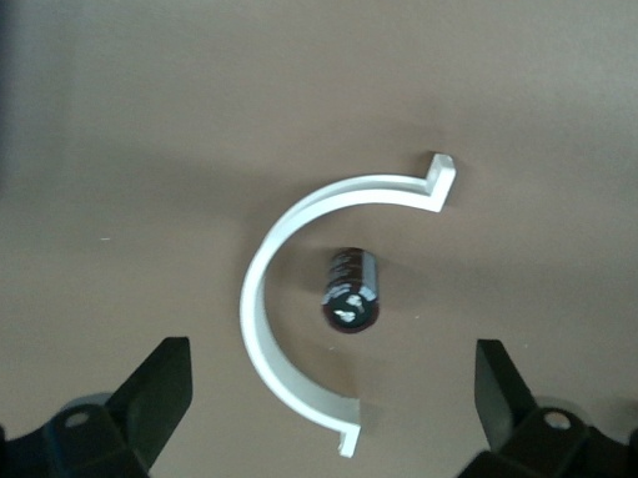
Query: Cropping away the upper part of the picture bit by bit, which of the white curved clip or the capacitor is the last to remain?
Result: The white curved clip.
Query: Treating the image as a 2D array with row 0 at the bottom, is the white curved clip in a lower-numbered row than the capacitor?
Result: Yes.
